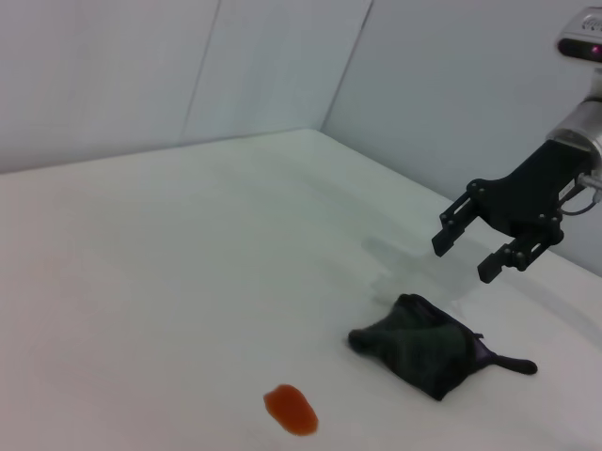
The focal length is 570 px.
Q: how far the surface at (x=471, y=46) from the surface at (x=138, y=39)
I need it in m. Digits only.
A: 0.544
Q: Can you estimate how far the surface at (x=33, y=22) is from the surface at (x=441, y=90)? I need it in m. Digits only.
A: 0.644
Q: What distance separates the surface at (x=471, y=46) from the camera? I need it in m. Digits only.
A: 0.891
